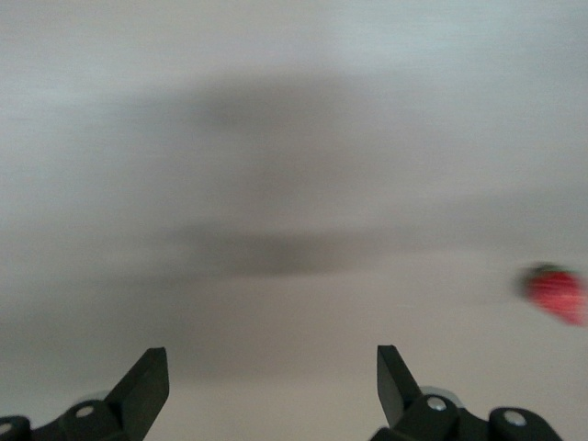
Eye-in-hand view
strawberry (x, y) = x=555, y=294
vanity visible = no
